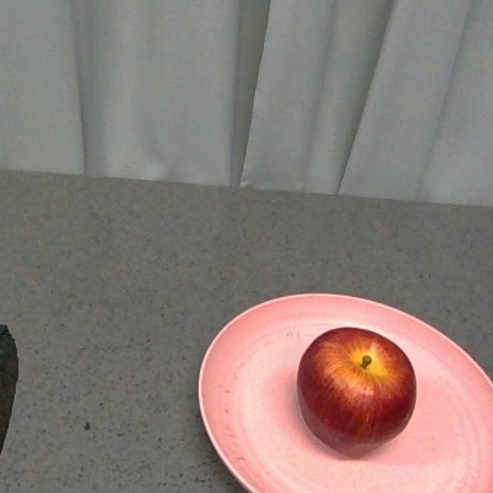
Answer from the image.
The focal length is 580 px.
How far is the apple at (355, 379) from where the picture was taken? 37.3cm.
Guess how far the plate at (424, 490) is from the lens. 38.4cm.
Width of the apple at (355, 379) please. 7.6cm.
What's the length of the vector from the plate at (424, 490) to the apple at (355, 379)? 9.3cm.
